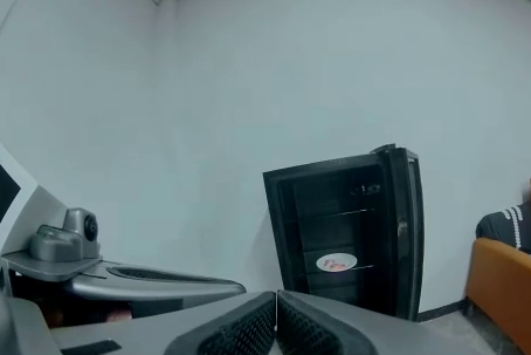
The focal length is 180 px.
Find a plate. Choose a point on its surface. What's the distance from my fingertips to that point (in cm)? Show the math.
Where the fingertips would meet: at (263, 284), depth ~ 10.7 cm
Plate: at (338, 263), depth ~ 66.0 cm
Forward = object depth - fingertip depth = 66.0 - 10.7 = 55.3 cm
Right of the fingertips ~ 26.1 cm
Down from the fingertips ~ 19.2 cm
Total distance = sqrt(forward**2 + right**2 + down**2) = sqrt(55.3**2 + 26.1**2 + 19.2**2) = 64.1 cm
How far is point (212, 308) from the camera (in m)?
0.08
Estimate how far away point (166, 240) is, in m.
1.01
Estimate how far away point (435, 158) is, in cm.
72.9
